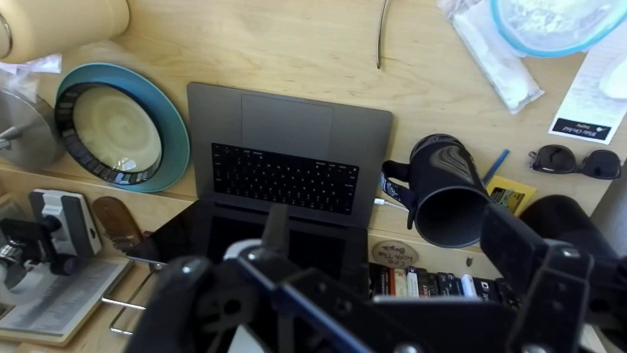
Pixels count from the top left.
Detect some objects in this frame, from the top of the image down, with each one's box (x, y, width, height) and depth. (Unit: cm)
- clear container with blue rim: [488, 0, 139, 57], 43.9 cm
- white plastic packet: [438, 0, 106, 114], 50.4 cm
- white plastic packet: [0, 54, 62, 48], 66.1 cm
- teal plate: [57, 63, 133, 130], 65.8 cm
- gray laptop: [187, 83, 206, 145], 66.4 cm
- metal pot lid: [0, 90, 65, 79], 71.1 cm
- black mug: [381, 134, 109, 114], 45.4 cm
- black sunglasses: [529, 145, 93, 34], 57.0 cm
- yellow card: [486, 176, 51, 40], 64.0 cm
- book: [406, 266, 14, 31], 74.7 cm
- book: [416, 268, 15, 30], 75.2 cm
- book: [393, 269, 15, 28], 75.1 cm
- book: [436, 272, 14, 24], 73.0 cm
- book: [428, 273, 10, 24], 72.5 cm
- book: [473, 277, 28, 26], 72.1 cm

